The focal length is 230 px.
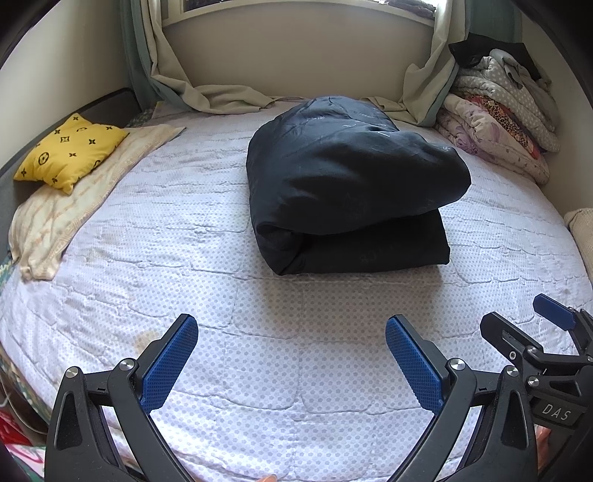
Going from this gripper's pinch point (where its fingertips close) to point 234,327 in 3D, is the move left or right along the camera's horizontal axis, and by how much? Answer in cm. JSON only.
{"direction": "left", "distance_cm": 5.6}

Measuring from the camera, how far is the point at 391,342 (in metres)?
0.101

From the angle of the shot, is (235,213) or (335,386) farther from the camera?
(235,213)

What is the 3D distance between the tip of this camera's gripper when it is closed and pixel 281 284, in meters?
0.129

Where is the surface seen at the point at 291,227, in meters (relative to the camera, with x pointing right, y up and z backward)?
(0.002, 0.023, -0.209)

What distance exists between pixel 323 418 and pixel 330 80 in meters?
1.093

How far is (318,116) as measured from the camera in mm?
289

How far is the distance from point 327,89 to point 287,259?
0.936m

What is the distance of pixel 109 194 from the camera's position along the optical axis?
423mm

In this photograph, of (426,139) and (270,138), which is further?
(426,139)

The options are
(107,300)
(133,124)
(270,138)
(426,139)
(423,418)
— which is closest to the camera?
(423,418)

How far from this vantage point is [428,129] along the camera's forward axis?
2.245ft

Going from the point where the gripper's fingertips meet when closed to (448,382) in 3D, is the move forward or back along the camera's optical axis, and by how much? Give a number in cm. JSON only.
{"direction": "back", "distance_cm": 7.5}

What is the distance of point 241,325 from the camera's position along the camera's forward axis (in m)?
0.225

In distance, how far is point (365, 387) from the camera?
0.178 m

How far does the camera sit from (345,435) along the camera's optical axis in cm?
14.8

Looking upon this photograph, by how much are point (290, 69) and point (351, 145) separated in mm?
888

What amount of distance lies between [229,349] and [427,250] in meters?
0.250

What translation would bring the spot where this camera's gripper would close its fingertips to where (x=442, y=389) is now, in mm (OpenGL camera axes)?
(53, -12, 76)

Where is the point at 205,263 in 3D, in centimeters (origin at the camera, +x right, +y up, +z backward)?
(-10.8, -1.6, -28.1)

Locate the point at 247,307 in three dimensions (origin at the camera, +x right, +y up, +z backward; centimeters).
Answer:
(-4.6, -6.0, -24.0)

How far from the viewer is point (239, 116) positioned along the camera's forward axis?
0.683m

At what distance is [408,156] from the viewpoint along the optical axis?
16.9cm

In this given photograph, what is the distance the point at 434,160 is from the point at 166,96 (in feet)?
3.286

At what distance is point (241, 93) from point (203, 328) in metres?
0.891

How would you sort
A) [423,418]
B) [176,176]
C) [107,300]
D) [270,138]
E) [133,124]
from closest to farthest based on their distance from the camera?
1. [423,418]
2. [107,300]
3. [270,138]
4. [176,176]
5. [133,124]

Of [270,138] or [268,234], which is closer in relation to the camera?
[268,234]
